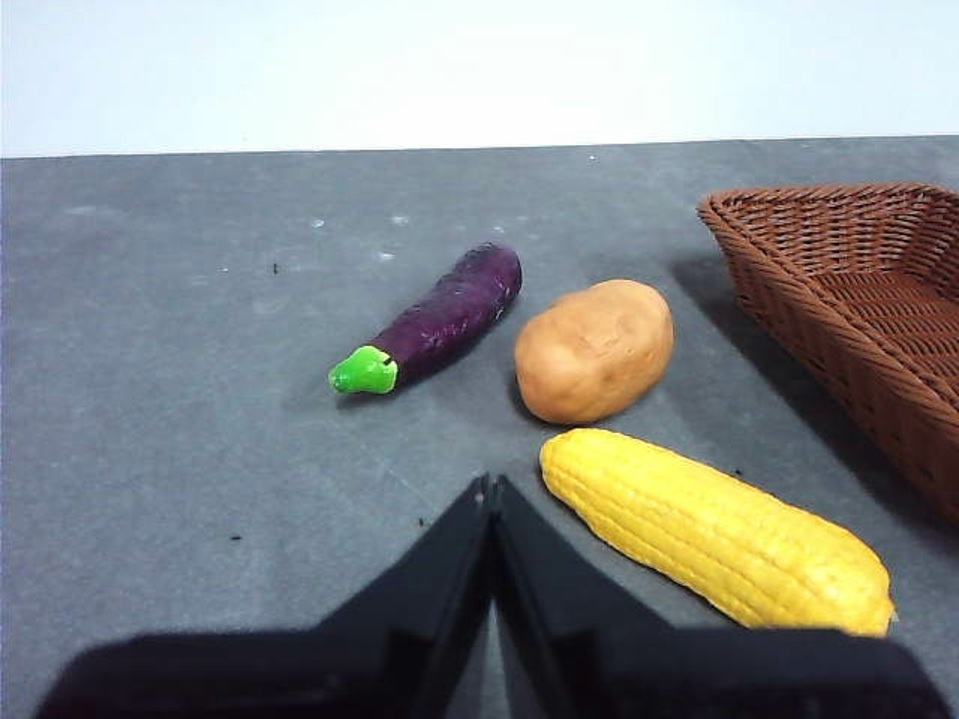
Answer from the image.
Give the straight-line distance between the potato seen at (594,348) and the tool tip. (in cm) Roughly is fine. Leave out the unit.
19
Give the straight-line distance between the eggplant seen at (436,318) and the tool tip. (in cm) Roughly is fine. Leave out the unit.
24
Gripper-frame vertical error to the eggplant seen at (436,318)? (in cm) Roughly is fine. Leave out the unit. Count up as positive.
-3
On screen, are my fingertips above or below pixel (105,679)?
above
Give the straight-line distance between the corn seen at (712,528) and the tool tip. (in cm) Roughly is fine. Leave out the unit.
13
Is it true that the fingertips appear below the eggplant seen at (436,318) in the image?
yes
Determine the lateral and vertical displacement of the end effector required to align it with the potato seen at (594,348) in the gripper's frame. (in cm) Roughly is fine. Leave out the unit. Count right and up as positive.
(5, -3)
